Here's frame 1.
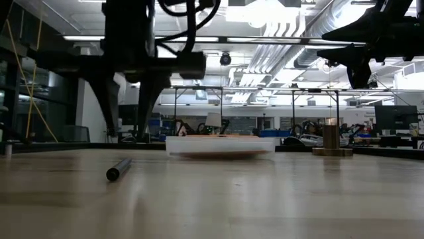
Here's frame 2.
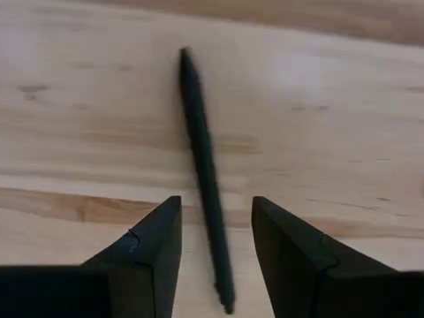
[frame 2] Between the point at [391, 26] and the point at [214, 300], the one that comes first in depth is the point at [391, 26].
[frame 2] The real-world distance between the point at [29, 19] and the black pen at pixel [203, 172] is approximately 100 mm.
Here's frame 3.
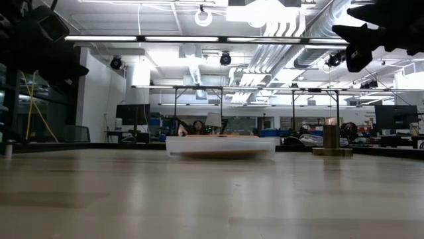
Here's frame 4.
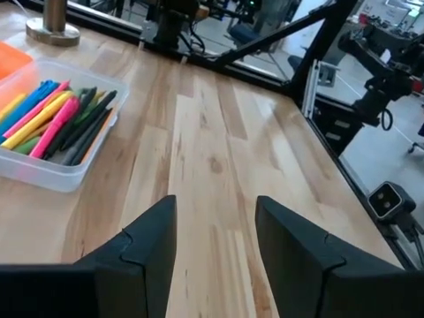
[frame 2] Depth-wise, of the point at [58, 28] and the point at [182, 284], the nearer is the point at [58, 28].
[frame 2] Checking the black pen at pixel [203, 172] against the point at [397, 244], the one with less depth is the black pen at pixel [203, 172].
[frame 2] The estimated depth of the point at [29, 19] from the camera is 113 mm.
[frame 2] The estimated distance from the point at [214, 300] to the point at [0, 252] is 126 mm.
